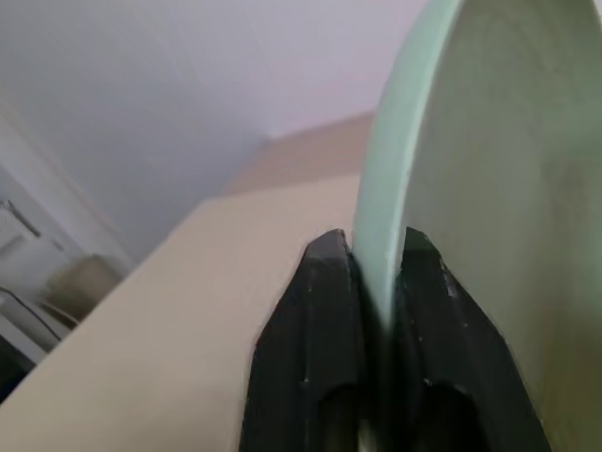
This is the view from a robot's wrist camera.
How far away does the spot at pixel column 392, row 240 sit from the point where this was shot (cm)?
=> about 7 cm
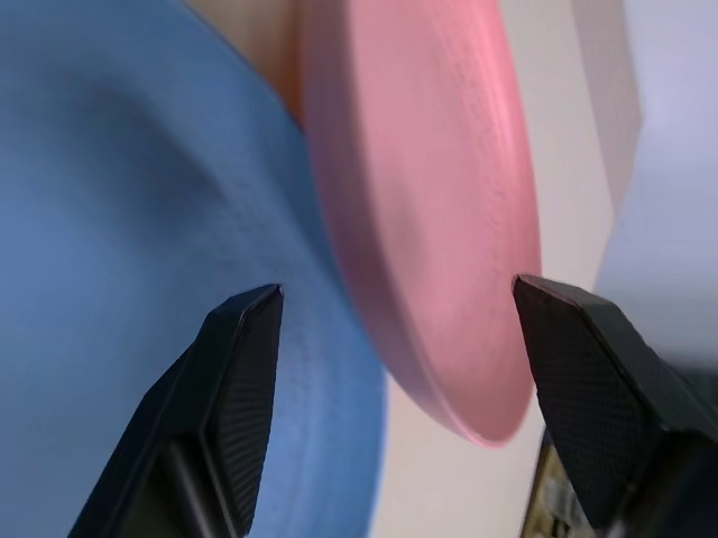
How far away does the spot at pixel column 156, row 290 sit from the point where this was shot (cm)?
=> about 11 cm
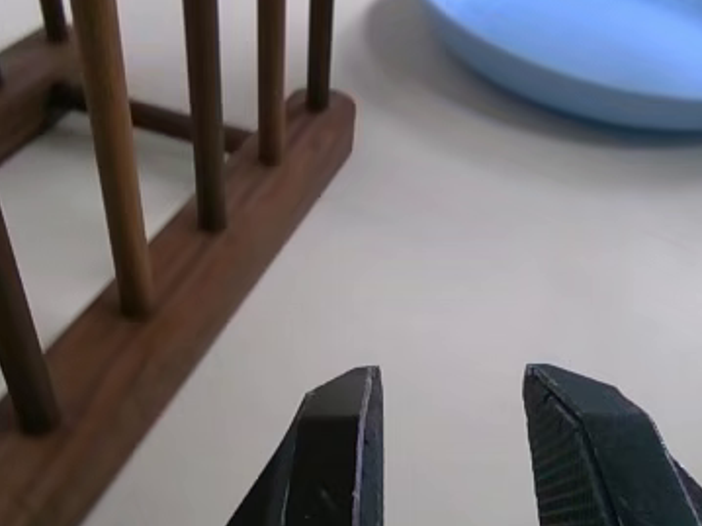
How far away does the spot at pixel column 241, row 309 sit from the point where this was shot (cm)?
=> about 22 cm
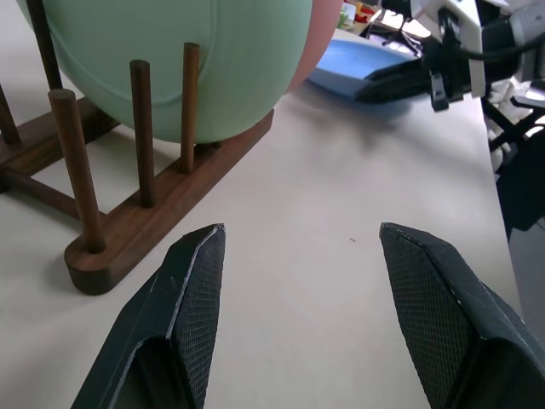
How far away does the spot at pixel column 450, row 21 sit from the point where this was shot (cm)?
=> about 28 cm
